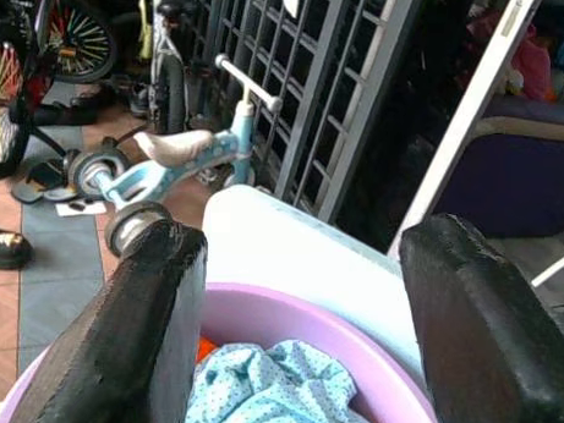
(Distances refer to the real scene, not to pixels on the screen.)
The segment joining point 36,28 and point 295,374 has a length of 4.6 feet.
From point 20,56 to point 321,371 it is 4.3 feet.
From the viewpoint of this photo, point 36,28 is 4.7 feet away.
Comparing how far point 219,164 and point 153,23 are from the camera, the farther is point 153,23.
